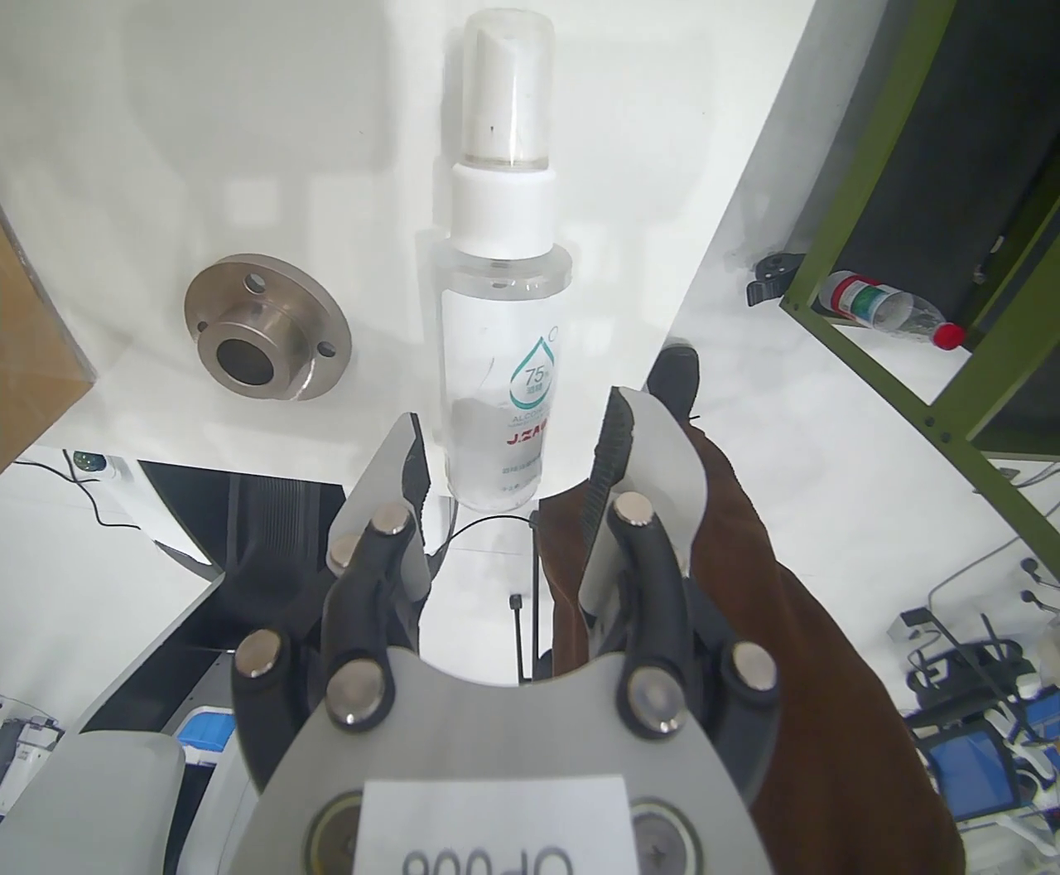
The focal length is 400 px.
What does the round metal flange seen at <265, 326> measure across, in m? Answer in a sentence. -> Edge to edge, the round metal flange seen at <265, 326> spans 0.057 m.
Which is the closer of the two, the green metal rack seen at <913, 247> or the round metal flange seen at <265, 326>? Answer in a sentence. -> Between the green metal rack seen at <913, 247> and the round metal flange seen at <265, 326>, the lens is nearest to the round metal flange.
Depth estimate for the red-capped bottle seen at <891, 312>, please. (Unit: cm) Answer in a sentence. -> In this image, the depth of the red-capped bottle seen at <891, 312> is roughly 54.5 cm.
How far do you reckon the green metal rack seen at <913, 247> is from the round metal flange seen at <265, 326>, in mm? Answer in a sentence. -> Going straight from the green metal rack seen at <913, 247> to the round metal flange seen at <265, 326> covers 888 mm.
